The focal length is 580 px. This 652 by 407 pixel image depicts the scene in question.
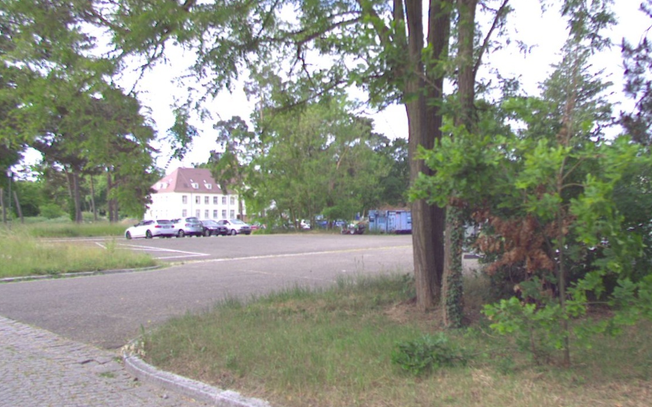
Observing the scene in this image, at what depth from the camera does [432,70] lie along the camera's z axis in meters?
4.32

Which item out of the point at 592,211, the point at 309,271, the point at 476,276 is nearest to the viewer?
the point at 592,211

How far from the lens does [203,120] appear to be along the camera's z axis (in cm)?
648

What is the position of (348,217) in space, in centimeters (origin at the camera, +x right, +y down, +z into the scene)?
(174, 102, 4354)

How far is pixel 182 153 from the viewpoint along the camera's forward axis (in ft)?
21.0

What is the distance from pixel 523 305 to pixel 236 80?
502cm

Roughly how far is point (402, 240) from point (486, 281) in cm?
2955

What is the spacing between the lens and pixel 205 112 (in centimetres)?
647

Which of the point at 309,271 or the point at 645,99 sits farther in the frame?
the point at 309,271

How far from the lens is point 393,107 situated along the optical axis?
11.1 metres

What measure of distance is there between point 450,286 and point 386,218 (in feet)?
117

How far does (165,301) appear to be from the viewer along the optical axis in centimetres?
1086

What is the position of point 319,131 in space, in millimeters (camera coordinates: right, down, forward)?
(-394, -5216, 43283)

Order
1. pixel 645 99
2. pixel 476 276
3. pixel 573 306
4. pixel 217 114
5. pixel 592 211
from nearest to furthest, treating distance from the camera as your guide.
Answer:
1. pixel 592 211
2. pixel 217 114
3. pixel 645 99
4. pixel 573 306
5. pixel 476 276

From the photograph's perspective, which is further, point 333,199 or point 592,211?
point 333,199

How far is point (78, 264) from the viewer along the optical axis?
1709 centimetres

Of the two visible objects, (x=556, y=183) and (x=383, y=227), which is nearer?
(x=556, y=183)

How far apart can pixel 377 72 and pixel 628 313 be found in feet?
17.4

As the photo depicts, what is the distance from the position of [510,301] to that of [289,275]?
26.9 feet

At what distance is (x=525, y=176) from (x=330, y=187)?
39.9 metres

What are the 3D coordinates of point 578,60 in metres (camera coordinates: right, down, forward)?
(1.83, -1.00, 4.11)

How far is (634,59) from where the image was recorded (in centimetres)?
669

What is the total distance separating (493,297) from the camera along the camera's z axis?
26.0 feet
